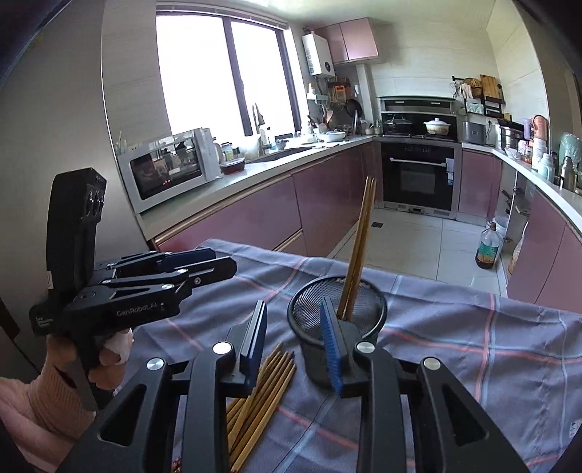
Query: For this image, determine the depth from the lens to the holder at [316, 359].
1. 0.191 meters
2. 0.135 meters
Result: 1.
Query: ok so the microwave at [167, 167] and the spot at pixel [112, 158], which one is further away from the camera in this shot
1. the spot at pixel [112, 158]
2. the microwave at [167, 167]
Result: 2.
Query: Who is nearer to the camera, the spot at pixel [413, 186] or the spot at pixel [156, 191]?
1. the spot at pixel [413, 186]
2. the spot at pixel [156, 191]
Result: 2.
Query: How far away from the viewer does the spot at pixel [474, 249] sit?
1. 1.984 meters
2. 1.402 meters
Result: 2.
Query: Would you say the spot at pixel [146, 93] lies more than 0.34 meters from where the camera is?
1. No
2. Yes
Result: 2.
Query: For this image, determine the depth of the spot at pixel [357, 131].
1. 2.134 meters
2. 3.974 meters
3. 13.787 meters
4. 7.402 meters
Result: 1.
